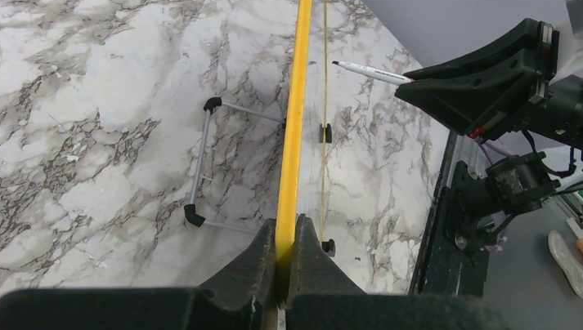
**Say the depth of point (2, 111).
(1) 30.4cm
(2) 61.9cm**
1

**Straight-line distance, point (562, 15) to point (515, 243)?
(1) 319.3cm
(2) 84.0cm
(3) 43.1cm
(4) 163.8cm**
3

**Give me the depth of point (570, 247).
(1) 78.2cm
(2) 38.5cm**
1

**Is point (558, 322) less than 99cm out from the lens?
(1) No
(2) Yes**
2

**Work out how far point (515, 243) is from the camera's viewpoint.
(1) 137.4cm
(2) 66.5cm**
2

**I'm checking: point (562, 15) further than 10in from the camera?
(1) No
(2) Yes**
2

